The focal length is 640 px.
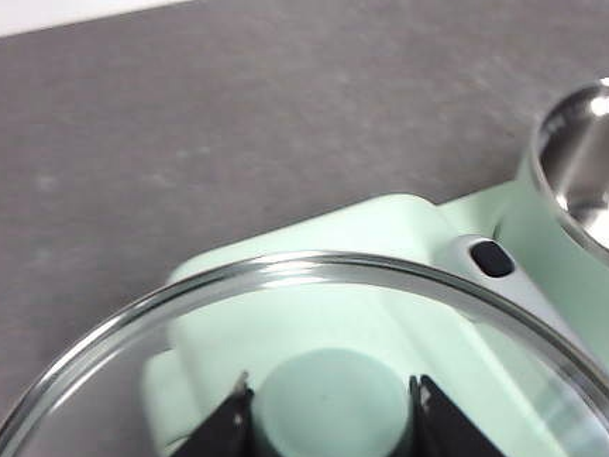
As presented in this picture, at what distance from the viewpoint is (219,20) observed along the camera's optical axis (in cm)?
64.8

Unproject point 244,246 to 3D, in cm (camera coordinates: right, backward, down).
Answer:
(-3.3, -34.9, 1.0)

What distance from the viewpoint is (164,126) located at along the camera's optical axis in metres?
0.543

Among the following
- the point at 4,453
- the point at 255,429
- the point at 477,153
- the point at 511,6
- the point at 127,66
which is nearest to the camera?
the point at 255,429

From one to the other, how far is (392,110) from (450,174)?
0.088m

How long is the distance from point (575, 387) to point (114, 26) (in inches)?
22.95

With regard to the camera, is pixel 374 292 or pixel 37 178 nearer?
pixel 374 292

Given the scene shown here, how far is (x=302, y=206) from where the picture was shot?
486 millimetres

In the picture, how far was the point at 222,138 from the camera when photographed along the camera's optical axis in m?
0.535

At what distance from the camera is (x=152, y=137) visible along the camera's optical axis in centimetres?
53.3

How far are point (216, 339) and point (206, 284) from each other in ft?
0.053

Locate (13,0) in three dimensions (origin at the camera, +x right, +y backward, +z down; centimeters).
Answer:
(-25.9, -59.4, -20.3)

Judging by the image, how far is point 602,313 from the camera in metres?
0.305

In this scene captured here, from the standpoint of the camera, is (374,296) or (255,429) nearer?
(255,429)

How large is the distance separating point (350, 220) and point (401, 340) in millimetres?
128

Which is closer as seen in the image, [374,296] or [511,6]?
[374,296]

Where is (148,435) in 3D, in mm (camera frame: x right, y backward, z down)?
(-40, -166, 53)

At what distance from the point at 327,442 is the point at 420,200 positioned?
0.284 m

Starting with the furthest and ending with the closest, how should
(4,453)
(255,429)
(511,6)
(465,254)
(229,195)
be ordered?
1. (511,6)
2. (229,195)
3. (465,254)
4. (4,453)
5. (255,429)

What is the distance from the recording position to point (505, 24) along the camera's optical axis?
65.6 centimetres

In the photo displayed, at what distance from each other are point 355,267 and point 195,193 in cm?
32.4

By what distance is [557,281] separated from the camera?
1.038 ft

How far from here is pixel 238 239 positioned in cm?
46.5
